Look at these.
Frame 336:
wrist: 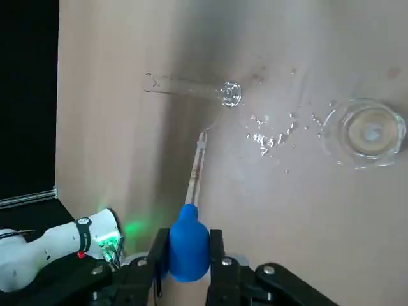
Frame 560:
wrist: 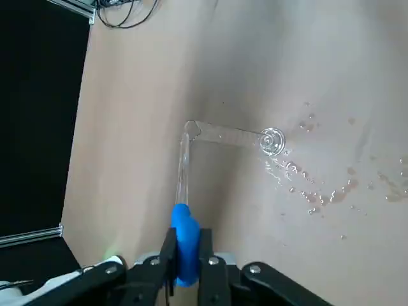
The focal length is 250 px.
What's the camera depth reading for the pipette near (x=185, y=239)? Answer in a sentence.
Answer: The range from the camera to the pipette near (x=185, y=239) is 13.2 cm.
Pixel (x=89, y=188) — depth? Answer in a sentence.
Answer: The picture puts pixel (x=89, y=188) at a depth of 114.7 cm.
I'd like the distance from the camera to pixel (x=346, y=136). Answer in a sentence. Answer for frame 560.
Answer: Pixel (x=346, y=136) lies at roughly 42.8 cm from the camera.
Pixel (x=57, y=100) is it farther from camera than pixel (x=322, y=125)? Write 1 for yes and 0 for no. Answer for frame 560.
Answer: 1
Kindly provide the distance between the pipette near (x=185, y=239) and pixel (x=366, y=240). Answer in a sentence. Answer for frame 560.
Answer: The direct distance between the pipette near (x=185, y=239) and pixel (x=366, y=240) works out to 40.0 cm.
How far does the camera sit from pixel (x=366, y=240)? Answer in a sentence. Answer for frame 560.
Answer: The estimated depth of pixel (x=366, y=240) from the camera is 40.4 cm.
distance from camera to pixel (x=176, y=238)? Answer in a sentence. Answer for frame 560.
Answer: Pixel (x=176, y=238) lies at roughly 13.5 cm from the camera.
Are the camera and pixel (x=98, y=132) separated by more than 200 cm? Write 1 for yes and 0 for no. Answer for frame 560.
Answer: 0
